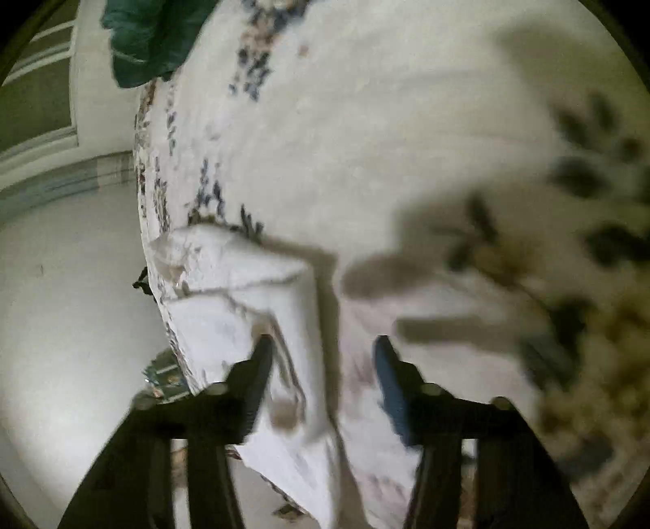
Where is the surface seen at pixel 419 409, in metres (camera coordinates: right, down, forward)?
(0.031, 0.043, 0.068)

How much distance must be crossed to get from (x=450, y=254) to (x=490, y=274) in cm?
2.2

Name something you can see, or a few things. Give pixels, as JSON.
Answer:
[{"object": "dark green garment", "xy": [150, 36]}, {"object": "floor", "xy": [69, 304]}]

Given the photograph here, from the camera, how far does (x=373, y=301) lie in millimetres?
148

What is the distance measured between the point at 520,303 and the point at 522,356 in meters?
0.028

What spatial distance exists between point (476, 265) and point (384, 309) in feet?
0.202

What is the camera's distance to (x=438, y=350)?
0.124m

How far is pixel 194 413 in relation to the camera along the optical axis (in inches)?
2.42

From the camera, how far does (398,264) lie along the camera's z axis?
0.425 ft

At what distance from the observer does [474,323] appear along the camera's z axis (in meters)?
0.106

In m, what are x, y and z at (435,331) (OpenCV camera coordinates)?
(0.060, 0.030, 0.123)

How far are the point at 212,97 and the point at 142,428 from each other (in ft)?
1.059

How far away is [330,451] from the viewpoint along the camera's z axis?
0.215 metres

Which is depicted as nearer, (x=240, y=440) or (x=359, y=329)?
(x=240, y=440)

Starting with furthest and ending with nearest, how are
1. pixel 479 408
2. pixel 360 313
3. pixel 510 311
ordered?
pixel 360 313
pixel 510 311
pixel 479 408

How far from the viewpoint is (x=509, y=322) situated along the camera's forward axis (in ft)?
0.303

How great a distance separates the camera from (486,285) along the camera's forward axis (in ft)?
0.321
